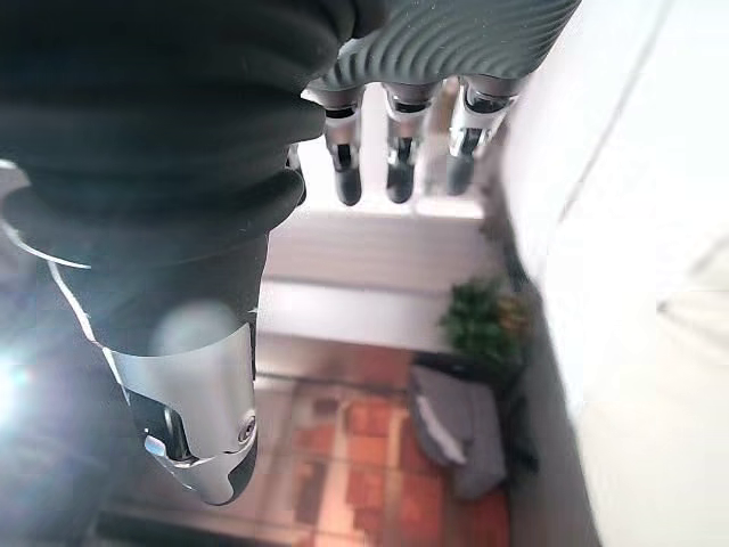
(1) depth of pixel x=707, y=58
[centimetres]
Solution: 52cm
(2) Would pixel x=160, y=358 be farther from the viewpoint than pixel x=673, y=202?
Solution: no
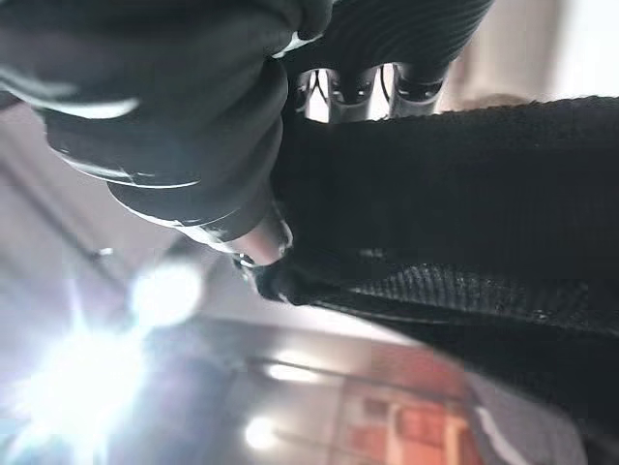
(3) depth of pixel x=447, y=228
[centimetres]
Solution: 7cm
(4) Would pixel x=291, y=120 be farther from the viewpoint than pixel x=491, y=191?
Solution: yes
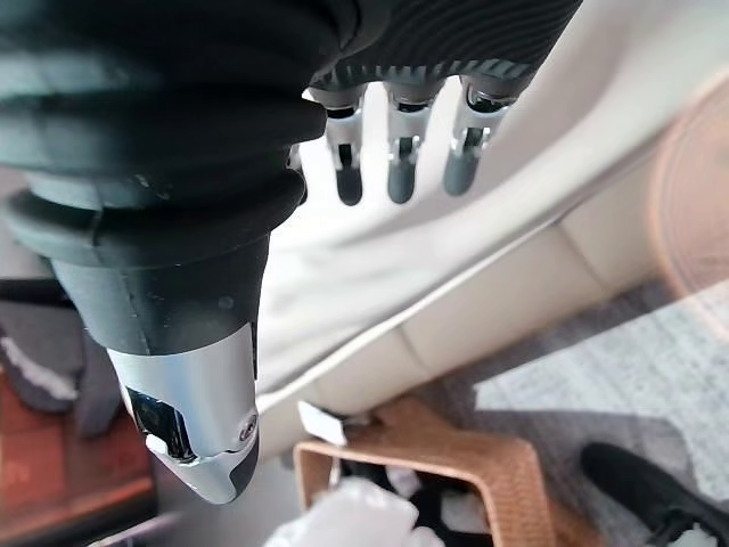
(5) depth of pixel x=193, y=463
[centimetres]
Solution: 8cm
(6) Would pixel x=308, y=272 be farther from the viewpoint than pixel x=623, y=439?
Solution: no
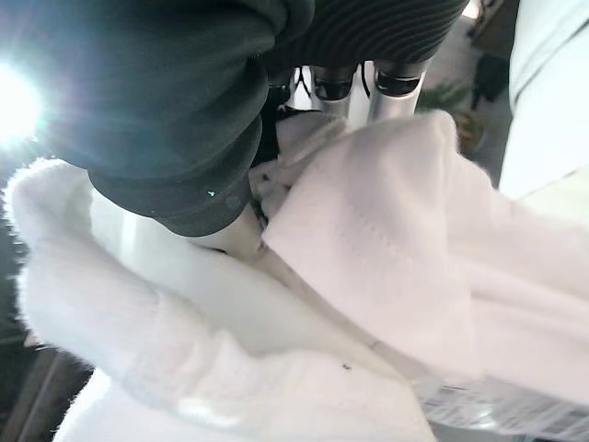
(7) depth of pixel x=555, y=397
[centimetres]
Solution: 10cm
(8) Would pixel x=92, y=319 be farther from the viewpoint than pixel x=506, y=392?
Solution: no
